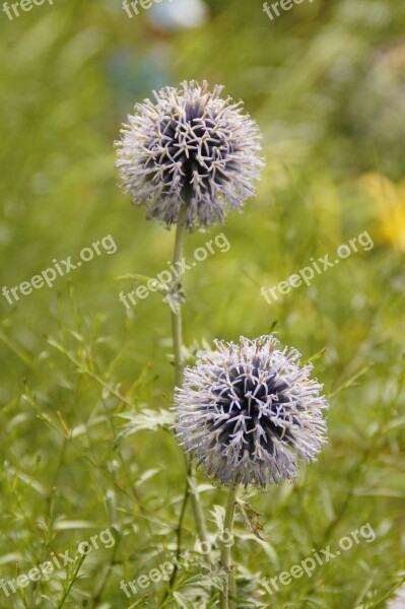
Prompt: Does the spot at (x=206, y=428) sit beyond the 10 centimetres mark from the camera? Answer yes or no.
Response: yes

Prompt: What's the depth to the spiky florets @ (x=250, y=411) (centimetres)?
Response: ~36 centimetres

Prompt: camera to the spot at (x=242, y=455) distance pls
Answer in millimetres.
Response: ~354 millimetres

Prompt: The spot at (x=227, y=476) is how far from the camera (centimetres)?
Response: ~35 centimetres

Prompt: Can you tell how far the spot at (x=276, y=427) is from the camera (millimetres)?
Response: ~359 millimetres

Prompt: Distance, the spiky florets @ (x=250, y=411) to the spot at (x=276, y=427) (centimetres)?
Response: ~1 centimetre

